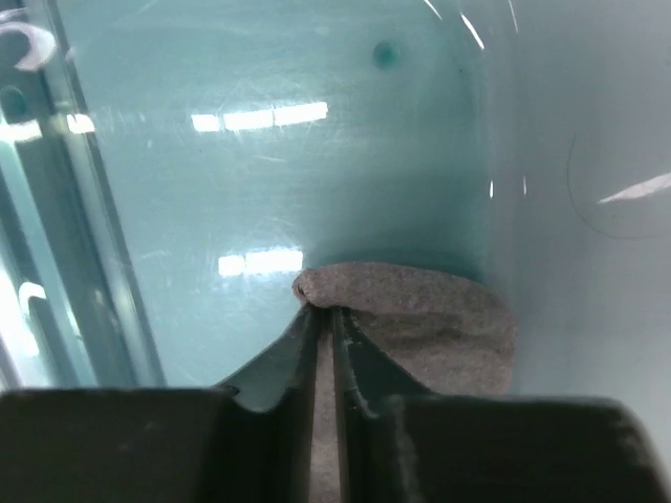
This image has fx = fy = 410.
The spot at 237,153 farther than the spot at 305,334 by? Answer in a sentence.
The range offset of the spot at 237,153 beyond the spot at 305,334 is 3.3 centimetres.
distance camera the spot at 405,336
Answer in a sentence.
The distance between the lens and the spot at 405,336 is 15.0 centimetres.
Camera-to-spot at 564,263 range? Answer in a sentence.
Measured from the camera, the spot at 564,263 is 14.4 centimetres away.
